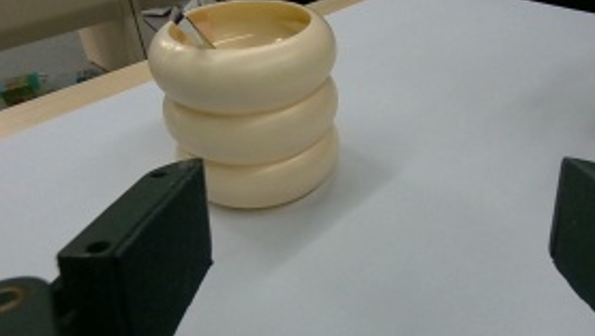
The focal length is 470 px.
**Depth to the cup at x=247, y=99, please. I need it in centimetres.**
23cm

**Out of point x=101, y=131 and point x=341, y=161, which one is the farther away?**
point x=101, y=131

**How far off is point x=262, y=39 from whoever took this picture (centimetres)?**
30cm

**Give me the range from the camera to point x=202, y=146. I need it in centimetres.**
25cm

**Depth of point x=324, y=174 from the viewer (centimetres)?**
28cm

